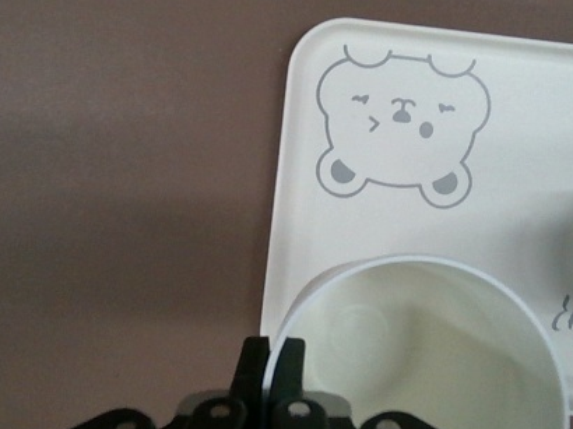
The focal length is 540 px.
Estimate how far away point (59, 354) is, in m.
0.34
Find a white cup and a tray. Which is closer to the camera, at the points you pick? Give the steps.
White cup: at (415, 334), depth ≈ 20.3 cm
Tray: at (492, 153), depth ≈ 32.6 cm
Compare the depths: 20.3 < 32.6
Closer: white cup
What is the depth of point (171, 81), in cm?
32.7
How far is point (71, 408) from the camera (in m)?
0.35
